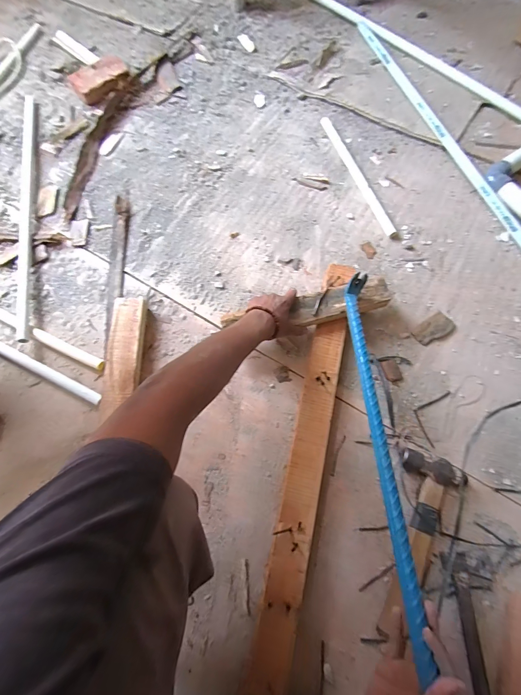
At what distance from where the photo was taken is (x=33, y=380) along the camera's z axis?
2.234ft

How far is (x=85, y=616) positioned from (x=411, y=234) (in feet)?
2.783

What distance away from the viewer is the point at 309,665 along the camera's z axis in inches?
19.29

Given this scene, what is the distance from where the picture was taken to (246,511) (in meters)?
0.582

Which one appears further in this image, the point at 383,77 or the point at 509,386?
the point at 383,77

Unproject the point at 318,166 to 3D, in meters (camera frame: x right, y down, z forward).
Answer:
(0.150, -0.466, 0.857)

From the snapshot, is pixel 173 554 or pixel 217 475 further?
pixel 217 475

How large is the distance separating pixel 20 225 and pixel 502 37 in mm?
1449

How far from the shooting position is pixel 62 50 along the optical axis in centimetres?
103.4

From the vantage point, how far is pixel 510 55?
96.0 centimetres

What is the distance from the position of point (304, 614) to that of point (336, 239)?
72.6 centimetres

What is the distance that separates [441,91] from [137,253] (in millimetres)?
927

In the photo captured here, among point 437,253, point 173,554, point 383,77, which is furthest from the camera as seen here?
point 383,77

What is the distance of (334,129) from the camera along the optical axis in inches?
35.14

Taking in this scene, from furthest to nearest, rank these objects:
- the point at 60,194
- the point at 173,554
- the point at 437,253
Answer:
1. the point at 60,194
2. the point at 437,253
3. the point at 173,554

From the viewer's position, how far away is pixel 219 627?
524mm

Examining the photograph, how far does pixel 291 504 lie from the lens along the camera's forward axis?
548mm

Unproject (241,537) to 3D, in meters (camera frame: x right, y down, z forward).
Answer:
(-0.032, 0.324, 0.568)

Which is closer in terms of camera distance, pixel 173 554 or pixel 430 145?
pixel 173 554

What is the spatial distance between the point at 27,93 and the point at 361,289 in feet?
3.709

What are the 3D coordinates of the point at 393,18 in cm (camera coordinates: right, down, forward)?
(42.5, -104.6, 105.8)

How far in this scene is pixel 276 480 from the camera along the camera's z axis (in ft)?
1.967

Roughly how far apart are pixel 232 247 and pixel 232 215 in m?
0.096
